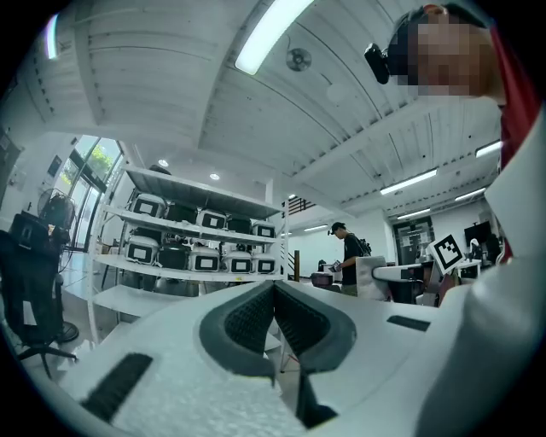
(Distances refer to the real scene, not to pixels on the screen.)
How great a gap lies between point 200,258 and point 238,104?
1.85 m

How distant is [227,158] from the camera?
6.579ft

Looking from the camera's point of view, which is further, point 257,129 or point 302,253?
point 302,253

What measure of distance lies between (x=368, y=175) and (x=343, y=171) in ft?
1.97

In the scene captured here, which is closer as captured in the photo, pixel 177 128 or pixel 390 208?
pixel 177 128

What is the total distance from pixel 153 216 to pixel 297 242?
19.540 ft

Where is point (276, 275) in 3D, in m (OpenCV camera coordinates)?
(0.054, 0.664, 1.415)

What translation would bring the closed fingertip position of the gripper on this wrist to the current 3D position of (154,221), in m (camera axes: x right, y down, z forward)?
(-1.003, -0.025, 0.756)

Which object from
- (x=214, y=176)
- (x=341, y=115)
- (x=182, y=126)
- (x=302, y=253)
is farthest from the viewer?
(x=302, y=253)

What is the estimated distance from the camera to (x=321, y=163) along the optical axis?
6.828 feet

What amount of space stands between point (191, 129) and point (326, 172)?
2.56 m

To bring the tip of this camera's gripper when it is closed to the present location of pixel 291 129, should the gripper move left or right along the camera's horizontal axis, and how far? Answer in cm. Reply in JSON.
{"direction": "right", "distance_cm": 26.5}

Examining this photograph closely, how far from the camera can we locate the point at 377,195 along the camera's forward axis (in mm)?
2820

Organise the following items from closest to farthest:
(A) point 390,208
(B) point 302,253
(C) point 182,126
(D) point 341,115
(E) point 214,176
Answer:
(D) point 341,115
(C) point 182,126
(E) point 214,176
(A) point 390,208
(B) point 302,253

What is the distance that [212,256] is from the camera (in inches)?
49.55

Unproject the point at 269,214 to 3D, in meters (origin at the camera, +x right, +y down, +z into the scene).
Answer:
(-0.046, -0.053, 1.939)

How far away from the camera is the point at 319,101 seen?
116.9 centimetres

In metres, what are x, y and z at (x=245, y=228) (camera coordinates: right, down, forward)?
(-0.313, 0.119, 1.471)

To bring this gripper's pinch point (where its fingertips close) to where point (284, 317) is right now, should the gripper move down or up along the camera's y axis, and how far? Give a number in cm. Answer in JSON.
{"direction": "down", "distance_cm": 2.8}

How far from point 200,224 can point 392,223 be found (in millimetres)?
6764

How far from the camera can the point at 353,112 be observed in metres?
1.16

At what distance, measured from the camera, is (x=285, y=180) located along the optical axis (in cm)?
259.3

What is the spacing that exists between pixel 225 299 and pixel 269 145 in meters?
2.23

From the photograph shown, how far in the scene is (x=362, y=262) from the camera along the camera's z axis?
24.3 cm

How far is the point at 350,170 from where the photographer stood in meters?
2.28

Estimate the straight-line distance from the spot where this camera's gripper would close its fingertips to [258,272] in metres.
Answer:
1.47

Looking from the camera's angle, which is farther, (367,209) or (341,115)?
(367,209)
